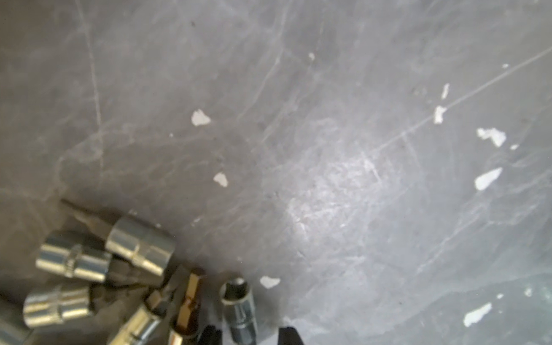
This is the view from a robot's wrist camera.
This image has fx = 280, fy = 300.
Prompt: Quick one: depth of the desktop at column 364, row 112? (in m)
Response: 0.090 metres

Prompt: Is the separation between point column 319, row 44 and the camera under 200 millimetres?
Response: Yes

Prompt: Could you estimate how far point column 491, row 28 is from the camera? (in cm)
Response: 9.3 centimetres

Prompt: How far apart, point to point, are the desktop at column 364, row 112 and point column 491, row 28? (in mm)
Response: 43 millimetres

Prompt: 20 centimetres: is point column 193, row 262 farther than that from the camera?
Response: No

